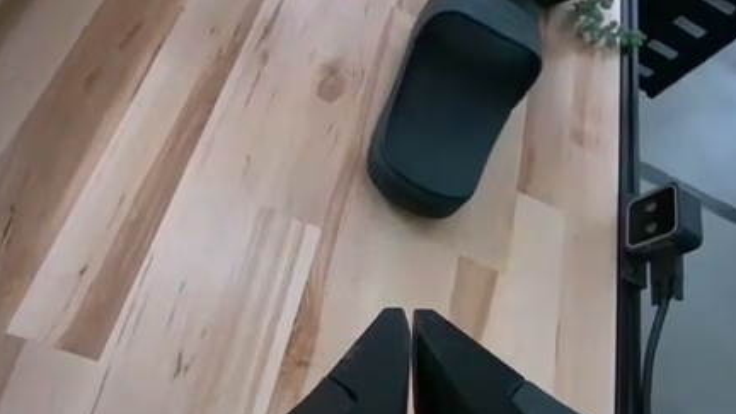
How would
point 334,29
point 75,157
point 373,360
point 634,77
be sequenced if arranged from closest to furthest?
point 373,360 → point 75,157 → point 334,29 → point 634,77

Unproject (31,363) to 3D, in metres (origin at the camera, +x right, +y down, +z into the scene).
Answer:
(-0.160, 0.075, 0.257)

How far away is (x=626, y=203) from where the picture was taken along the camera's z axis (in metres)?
0.448

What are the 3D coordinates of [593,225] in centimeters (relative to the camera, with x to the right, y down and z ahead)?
(17.7, 1.5, 43.1)

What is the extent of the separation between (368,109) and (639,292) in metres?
0.246

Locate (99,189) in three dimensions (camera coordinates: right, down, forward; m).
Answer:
(-0.147, -0.009, 0.303)

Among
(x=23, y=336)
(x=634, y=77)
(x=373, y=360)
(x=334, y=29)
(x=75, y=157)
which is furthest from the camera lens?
(x=634, y=77)

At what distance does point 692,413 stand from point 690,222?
4.607 ft

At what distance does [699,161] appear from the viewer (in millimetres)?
1975

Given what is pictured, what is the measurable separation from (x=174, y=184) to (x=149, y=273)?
0.055 meters

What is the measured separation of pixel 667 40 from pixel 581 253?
1.624 ft

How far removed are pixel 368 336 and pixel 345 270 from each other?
0.248m

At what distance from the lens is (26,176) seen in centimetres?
29.2

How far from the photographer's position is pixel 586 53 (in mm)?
519

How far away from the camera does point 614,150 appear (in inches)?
18.77

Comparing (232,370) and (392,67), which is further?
(392,67)

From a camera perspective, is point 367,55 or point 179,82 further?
point 367,55

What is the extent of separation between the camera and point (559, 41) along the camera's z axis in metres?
0.511

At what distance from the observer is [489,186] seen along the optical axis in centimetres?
40.8

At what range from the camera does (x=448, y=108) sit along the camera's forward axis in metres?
0.386

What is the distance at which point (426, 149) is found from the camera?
36.2 cm

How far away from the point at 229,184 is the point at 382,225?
0.328 ft

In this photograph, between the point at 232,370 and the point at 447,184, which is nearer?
the point at 232,370
